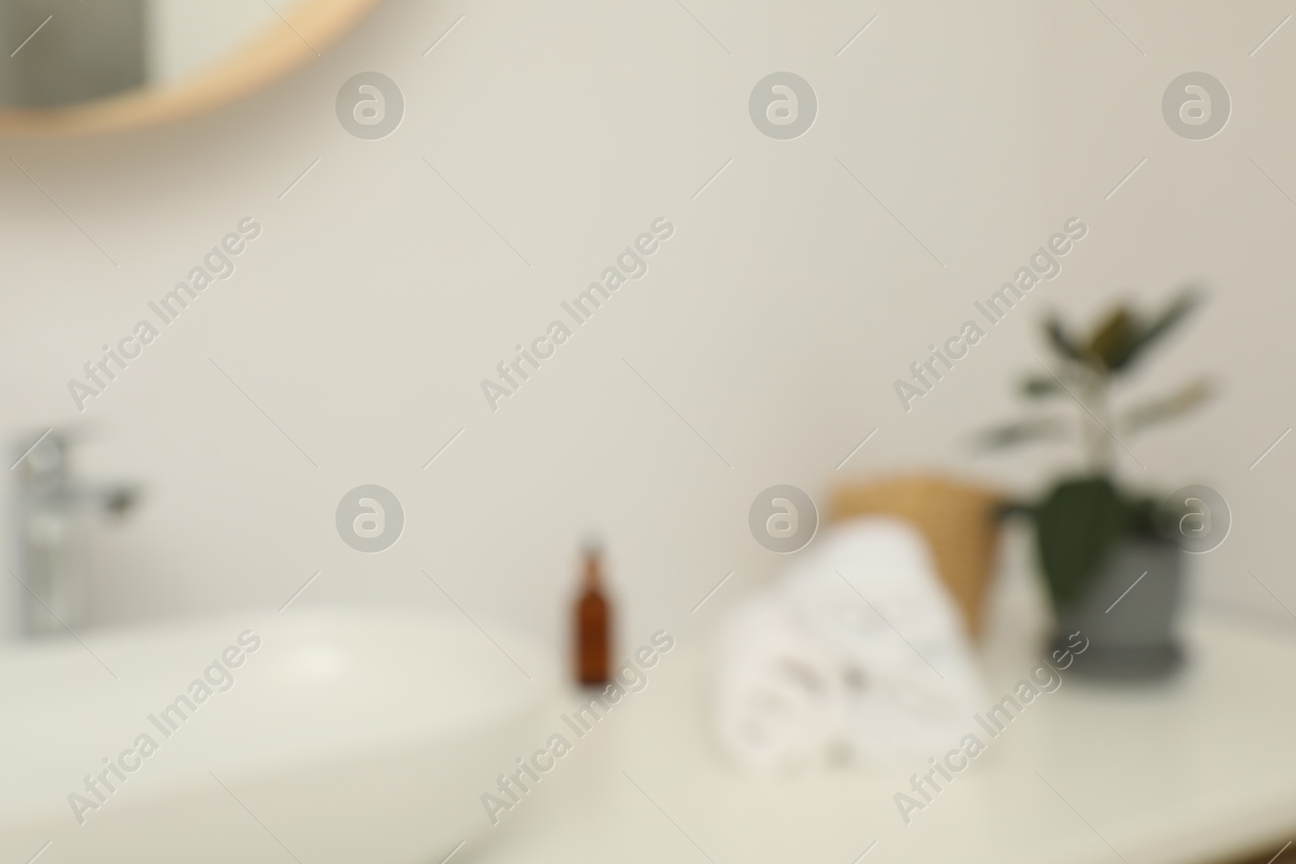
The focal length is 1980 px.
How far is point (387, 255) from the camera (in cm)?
163.8
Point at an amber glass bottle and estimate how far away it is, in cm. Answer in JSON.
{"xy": [593, 625], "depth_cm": 165.9}
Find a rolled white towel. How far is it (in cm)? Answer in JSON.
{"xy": [846, 657], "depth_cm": 148.5}
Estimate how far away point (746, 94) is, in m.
1.802
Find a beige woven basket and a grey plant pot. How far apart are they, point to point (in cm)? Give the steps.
Beige woven basket: at (941, 528), depth: about 169.1 cm
Grey plant pot: at (1131, 613), depth: about 162.6 cm
Offset in the image plane: about 15.7 cm
Depth offset = 169.1 - 162.6 = 6.5 cm
Straight-line distance = sqrt(offset in the image plane^2 + depth offset^2) = sqrt(15.7^2 + 6.5^2) = 17.0 cm
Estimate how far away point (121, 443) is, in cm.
154.3
